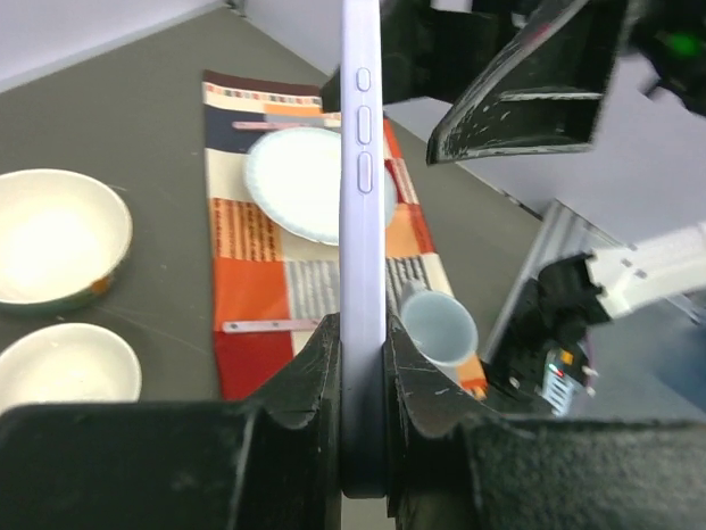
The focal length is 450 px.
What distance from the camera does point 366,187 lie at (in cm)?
11.7

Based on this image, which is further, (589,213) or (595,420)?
(589,213)

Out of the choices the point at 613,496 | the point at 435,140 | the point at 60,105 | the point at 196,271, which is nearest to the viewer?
the point at 613,496

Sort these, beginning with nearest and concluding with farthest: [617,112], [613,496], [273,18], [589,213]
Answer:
[613,496], [617,112], [589,213], [273,18]

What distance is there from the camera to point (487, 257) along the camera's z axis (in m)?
0.675

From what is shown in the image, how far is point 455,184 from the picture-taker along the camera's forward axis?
74.2cm

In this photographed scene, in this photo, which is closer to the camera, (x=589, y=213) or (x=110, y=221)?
(x=110, y=221)

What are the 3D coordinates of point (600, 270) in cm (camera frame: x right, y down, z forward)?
(27.1, 0.6, 47.8)

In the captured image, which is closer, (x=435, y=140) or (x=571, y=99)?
(x=435, y=140)

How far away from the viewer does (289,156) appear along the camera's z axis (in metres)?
0.630

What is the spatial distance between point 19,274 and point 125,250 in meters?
0.123

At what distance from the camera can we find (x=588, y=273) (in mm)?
486

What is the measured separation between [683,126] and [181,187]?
714mm

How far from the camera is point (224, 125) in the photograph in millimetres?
661

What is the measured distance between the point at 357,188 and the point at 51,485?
0.313 ft

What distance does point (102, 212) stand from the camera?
1.558 ft

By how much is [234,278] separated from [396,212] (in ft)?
0.843

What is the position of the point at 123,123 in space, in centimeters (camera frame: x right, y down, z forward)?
(-31.4, -19.4, 61.1)

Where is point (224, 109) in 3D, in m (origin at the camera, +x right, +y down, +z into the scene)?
(-0.195, -0.236, 0.679)

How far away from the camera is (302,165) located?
63.8 centimetres

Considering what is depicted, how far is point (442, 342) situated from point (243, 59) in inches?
23.13

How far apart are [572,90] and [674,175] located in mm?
636

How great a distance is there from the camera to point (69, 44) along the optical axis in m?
0.655
